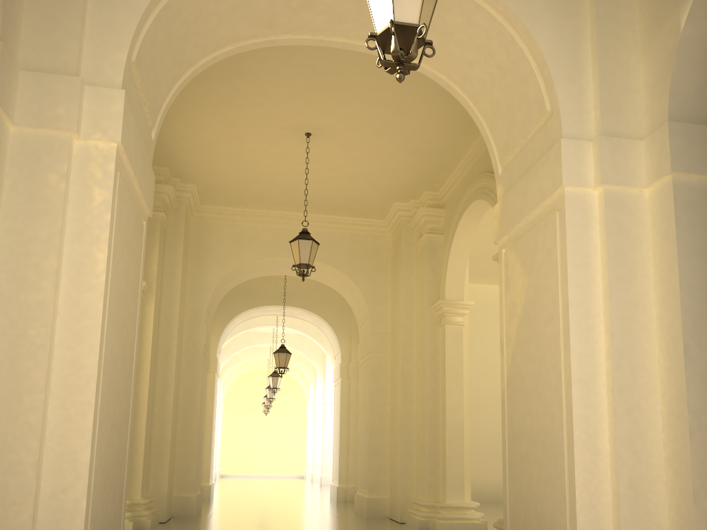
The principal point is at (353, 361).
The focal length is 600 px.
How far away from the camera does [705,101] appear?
195 inches

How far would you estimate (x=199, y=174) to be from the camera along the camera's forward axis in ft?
38.2

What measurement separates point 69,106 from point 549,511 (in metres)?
4.89

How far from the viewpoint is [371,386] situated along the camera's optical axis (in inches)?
523

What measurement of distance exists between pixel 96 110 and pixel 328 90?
5099mm

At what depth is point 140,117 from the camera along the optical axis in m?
5.29

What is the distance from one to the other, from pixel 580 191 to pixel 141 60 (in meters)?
3.83

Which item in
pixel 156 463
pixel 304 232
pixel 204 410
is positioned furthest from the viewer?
pixel 204 410

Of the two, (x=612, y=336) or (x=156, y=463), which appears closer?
(x=612, y=336)

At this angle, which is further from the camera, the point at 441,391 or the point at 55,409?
the point at 441,391

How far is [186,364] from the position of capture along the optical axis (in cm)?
1269

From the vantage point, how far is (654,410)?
4.82m

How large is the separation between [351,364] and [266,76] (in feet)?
33.2

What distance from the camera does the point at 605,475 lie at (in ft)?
15.7

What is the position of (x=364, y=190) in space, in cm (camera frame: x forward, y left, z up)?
(1221, -22, 345)

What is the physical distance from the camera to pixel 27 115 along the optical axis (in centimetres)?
431

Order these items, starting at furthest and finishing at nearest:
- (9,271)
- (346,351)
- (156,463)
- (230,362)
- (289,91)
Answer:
(230,362) > (346,351) > (156,463) > (289,91) > (9,271)

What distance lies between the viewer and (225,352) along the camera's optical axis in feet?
86.4

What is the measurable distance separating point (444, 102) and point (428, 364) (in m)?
4.75

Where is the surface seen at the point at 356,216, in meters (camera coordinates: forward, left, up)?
(13.52, -0.07, 3.25)

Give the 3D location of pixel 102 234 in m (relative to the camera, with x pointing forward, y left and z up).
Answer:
(4.41, 1.83, 0.93)

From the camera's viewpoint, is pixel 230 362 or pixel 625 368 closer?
pixel 625 368

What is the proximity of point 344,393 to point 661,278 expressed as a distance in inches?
520
